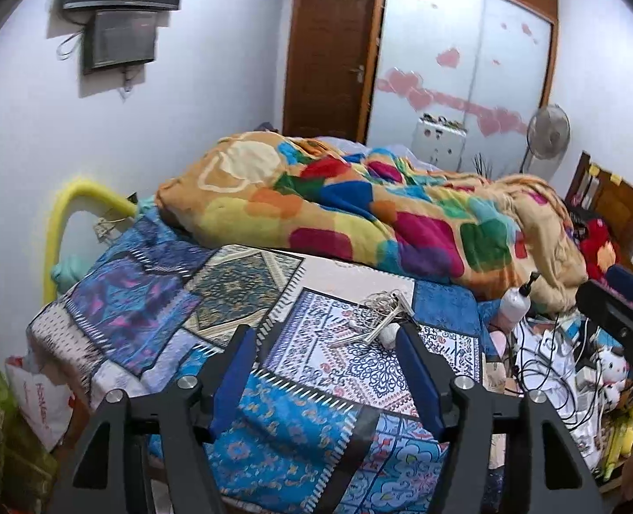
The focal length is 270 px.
How far apart are the point at [196, 122] and the point at [447, 165] in real space, point to point? Use a full sentence.
From the point at [196, 122] to the point at [447, 165] it is 5.7 feet.
How far apart are the point at [466, 122] and the point at [527, 167] in real space, point to point? Use a full sentence.
From the point at [466, 122] to the point at [527, 167] it is 2.1 feet.
How far apart are the point at [337, 263] and the point at [323, 326] in real space, point to point? Use a full sentence.
From the point at [337, 263] to the point at [323, 326] it is 0.5 feet.
